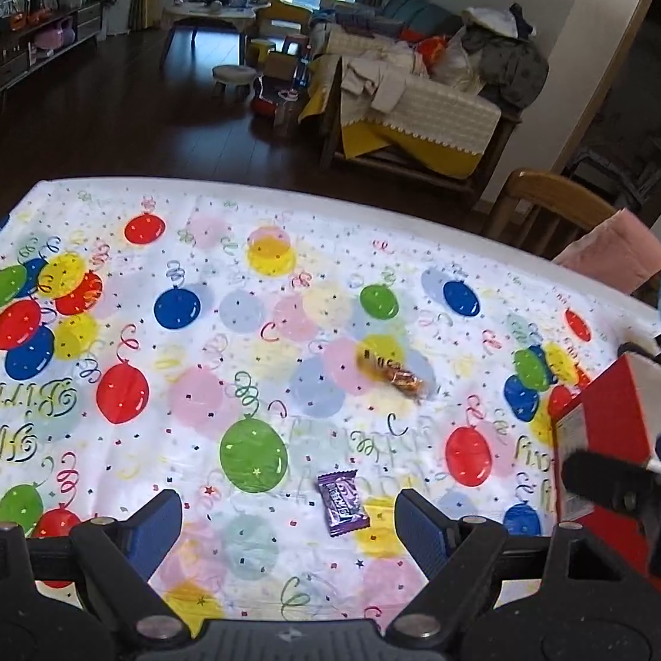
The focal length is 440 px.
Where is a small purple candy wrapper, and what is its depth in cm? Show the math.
Pixel: (347, 516)
Endpoints: (334, 472), (350, 531)
Size in the image = √((350 − 334)² + (531 − 472)²) = 61 px
Physical size ≈ 3.9 cm
Distance from the camera = focal length × physical size / size in the image = 440 × 3.9 / 61 = 28.1 cm
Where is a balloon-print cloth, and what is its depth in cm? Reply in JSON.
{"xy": [138, 338], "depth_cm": 31.6}
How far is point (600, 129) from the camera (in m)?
2.358
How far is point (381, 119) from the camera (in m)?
1.519
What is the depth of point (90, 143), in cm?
169.0
